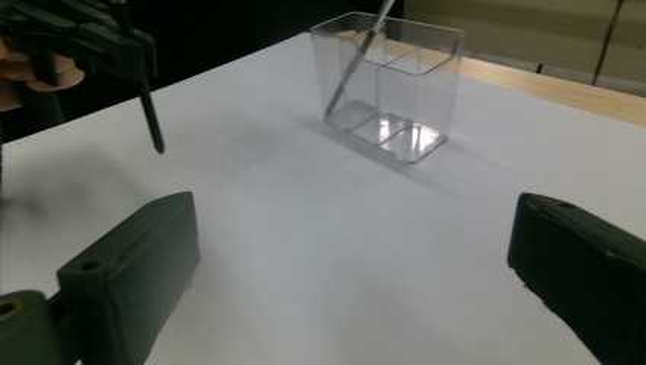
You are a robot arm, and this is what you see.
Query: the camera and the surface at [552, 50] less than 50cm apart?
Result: no
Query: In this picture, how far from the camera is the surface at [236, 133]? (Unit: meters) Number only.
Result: 0.378
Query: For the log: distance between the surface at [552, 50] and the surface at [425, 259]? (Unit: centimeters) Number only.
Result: 139.3
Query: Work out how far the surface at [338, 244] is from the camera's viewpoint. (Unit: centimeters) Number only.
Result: 24.3
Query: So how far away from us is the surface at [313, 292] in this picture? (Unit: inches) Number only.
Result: 8.5
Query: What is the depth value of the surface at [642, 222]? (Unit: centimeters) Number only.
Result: 22.3
